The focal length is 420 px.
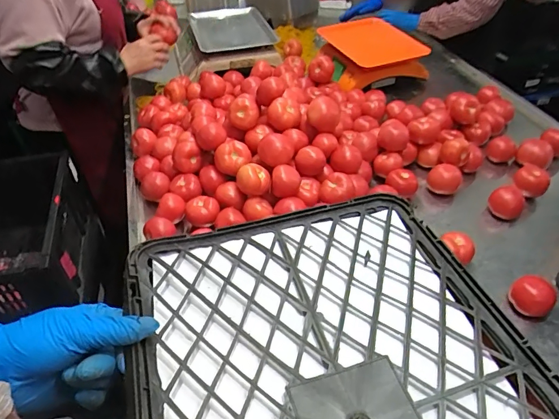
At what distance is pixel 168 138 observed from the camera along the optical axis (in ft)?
3.36

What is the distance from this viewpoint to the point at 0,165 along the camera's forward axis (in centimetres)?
110.8

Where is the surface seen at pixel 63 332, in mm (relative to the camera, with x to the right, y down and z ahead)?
(-169, 96, 328)

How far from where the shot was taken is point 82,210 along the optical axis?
46.99 inches

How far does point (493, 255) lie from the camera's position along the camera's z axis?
797 mm

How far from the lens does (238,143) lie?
90.9 cm

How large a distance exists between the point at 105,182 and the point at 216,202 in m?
0.79

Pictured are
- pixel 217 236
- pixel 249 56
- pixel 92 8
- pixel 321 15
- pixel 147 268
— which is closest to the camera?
pixel 147 268

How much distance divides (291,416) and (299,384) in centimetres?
2.9

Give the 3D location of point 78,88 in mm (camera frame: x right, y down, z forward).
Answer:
(-499, -300, 1043)

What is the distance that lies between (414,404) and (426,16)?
4.205 feet

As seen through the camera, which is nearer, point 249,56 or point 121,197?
point 249,56

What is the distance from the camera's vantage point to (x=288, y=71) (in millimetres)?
1207

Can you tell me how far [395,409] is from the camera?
1.123 feet

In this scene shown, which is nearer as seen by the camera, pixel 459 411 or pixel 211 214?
pixel 459 411

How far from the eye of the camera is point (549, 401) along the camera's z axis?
1.100 feet

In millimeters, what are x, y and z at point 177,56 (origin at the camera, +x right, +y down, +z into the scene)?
(-364, -547, 1507)

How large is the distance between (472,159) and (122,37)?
1.05 metres

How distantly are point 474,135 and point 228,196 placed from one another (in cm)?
58.6

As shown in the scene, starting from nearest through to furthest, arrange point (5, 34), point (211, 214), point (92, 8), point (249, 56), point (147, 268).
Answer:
point (147, 268) → point (211, 214) → point (5, 34) → point (92, 8) → point (249, 56)

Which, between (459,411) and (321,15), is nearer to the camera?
(459,411)

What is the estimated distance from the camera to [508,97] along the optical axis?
1056mm

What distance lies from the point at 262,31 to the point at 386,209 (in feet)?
3.71
